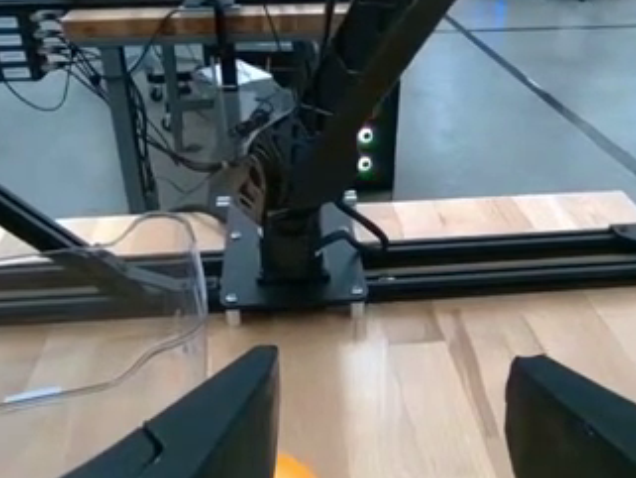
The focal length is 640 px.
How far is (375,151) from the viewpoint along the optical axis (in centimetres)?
267.4

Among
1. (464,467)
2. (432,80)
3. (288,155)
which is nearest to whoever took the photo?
(464,467)

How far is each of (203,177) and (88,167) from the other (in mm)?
659

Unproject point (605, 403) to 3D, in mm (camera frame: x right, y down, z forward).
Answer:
(36, 21, 79)

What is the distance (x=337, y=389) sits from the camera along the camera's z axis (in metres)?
0.481

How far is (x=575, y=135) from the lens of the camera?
3.127m

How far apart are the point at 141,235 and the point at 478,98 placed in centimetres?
341.3

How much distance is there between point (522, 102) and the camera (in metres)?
3.582

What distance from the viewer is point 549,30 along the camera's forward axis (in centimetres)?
494.8

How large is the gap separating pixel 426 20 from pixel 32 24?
1.727 meters

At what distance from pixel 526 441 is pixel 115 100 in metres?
1.902

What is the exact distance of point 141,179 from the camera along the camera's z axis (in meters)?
1.998

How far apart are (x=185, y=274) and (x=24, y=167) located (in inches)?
107.33

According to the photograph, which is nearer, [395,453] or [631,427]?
[631,427]

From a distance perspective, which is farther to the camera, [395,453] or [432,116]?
[432,116]

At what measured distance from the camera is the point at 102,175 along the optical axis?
284.1cm

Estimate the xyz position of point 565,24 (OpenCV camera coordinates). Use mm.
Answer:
(1947, -1676, 5042)

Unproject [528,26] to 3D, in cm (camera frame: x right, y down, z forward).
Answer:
(164.0, -164.9, 502.0)

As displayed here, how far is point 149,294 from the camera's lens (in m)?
0.553

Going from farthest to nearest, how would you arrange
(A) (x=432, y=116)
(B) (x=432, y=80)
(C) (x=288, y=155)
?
(B) (x=432, y=80), (A) (x=432, y=116), (C) (x=288, y=155)

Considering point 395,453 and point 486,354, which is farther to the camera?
point 486,354

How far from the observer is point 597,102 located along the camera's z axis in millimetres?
3531
